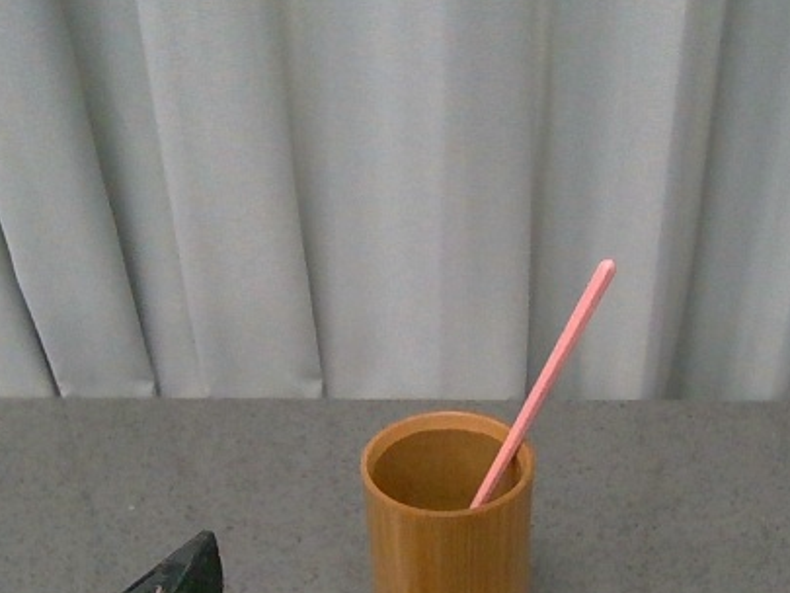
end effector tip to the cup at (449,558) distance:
25.6 centimetres
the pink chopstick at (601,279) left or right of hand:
right
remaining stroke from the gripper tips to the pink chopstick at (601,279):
25.7 centimetres
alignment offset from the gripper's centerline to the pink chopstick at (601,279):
right 5.6 centimetres, down 7.0 centimetres
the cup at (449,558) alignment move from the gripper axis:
left 1.4 centimetres, down 17.5 centimetres
